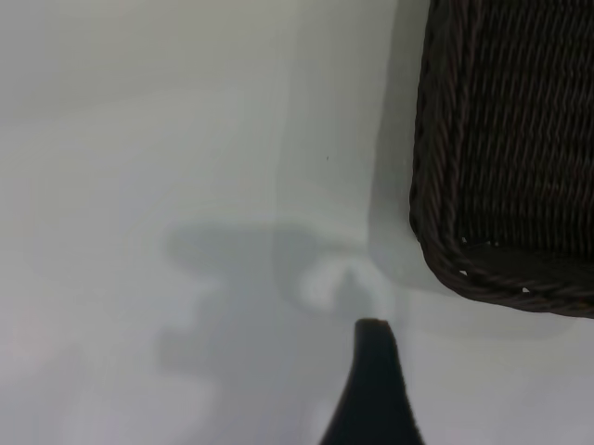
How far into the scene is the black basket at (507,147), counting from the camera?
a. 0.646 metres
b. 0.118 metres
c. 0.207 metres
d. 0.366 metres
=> d. 0.366 metres
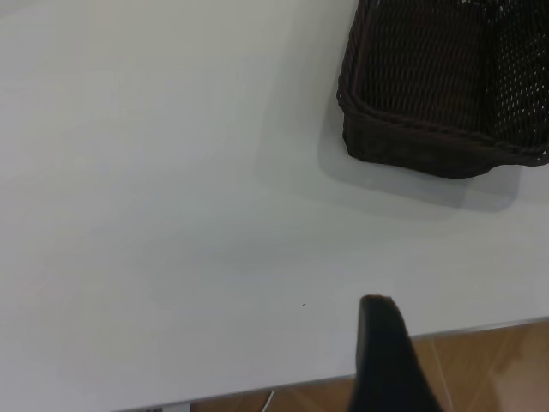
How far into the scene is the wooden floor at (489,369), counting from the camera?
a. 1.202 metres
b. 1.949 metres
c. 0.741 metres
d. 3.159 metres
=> a. 1.202 metres
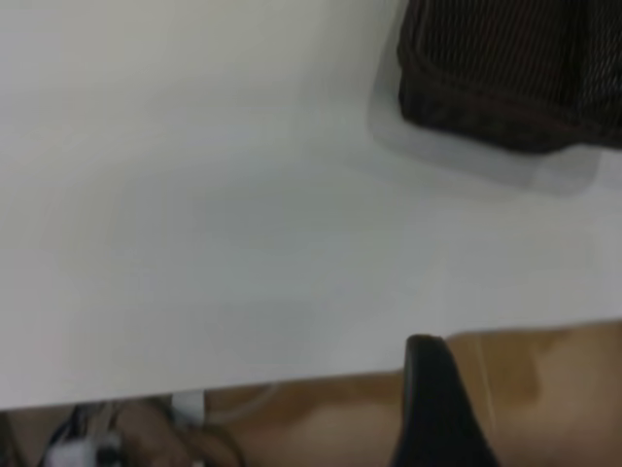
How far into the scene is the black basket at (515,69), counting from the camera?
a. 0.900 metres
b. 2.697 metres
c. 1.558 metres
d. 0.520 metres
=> d. 0.520 metres
